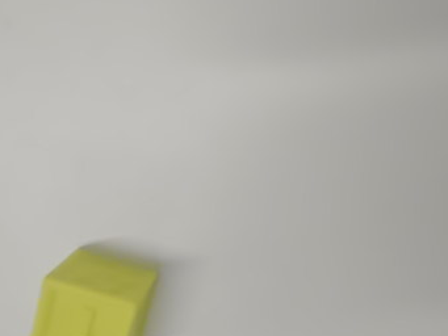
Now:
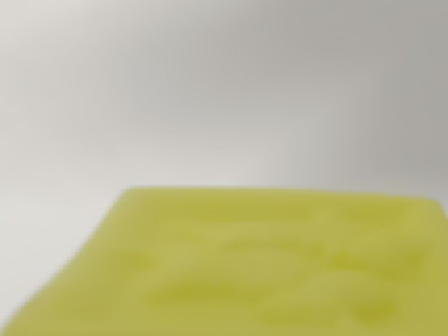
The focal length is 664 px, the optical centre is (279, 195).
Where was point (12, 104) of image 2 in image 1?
out of view
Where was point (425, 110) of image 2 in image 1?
[180, 279]
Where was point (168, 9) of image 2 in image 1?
[70, 205]
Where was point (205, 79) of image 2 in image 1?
[80, 239]
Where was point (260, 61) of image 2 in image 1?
[108, 237]
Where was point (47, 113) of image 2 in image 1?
[0, 235]
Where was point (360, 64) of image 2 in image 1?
[154, 251]
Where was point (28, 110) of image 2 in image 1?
out of view
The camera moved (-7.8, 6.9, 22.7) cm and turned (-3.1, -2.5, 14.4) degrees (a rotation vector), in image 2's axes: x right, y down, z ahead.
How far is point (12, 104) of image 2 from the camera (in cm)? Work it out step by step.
Match in image 1: out of view, so can't triangulate
Estimated depth ≈ 20.7 cm
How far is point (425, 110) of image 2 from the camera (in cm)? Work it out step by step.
Match in image 1: (180, 279)
Lens distortion: small
With the camera's turn undone = (180, 279) rotated by (3.1, 2.5, -14.4) degrees = (229, 261)
Shift in x = 229 − 425 = -196 px
Pixels from centre = 229 − 279 = -50 px
Depth = (focal length × move right − pixels from centre × move ahead) ÷ shift = (664 × (-7.8) − (-50) × 22.7) ÷ (-196) = (-5179.2 − (-1135)) ÷ (-196) = -4044.2 ÷ (-196) = 20.6 cm
